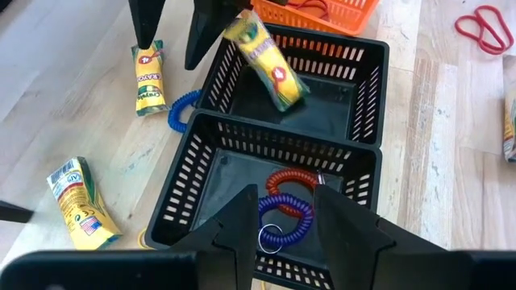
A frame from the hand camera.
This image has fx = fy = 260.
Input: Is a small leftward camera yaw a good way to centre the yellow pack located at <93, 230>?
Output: yes
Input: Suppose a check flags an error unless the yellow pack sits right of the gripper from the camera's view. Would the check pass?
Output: no
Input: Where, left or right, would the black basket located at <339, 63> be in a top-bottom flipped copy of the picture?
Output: right
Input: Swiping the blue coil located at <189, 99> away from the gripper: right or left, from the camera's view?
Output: left
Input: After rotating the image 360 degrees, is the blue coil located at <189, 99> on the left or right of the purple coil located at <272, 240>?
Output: left
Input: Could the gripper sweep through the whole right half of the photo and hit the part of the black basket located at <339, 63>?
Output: yes
